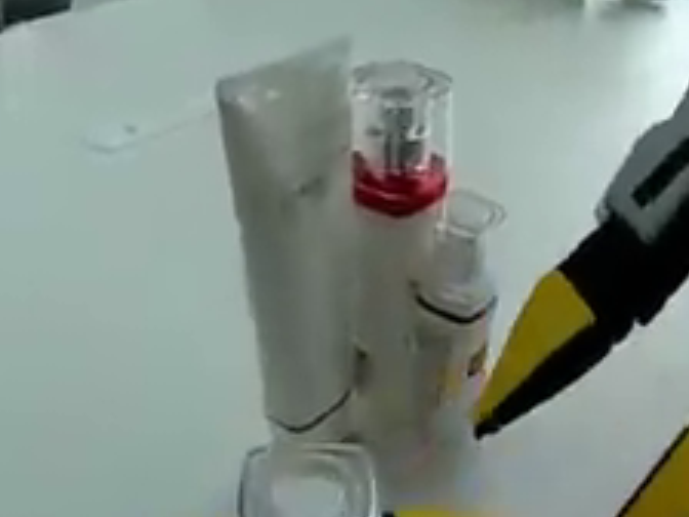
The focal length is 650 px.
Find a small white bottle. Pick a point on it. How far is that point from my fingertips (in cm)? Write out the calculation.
Where the fingertips would meet: pixel (293, 473), depth ≈ 12.4 cm
Small white bottle: pixel (456, 296), depth ≈ 24.5 cm
Forward = object depth - fingertip depth = 24.5 - 12.4 = 12.1 cm
Right of the fingertips ≈ 6.0 cm
Down from the fingertips ≈ -2.2 cm
Distance = sqrt(forward^2 + right^2 + down^2) = sqrt(12.1^2 + 6.0^2 + (-2.2)^2) = 13.7 cm
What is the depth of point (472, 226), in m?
0.236
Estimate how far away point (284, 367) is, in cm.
24.6
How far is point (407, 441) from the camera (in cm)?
29.7
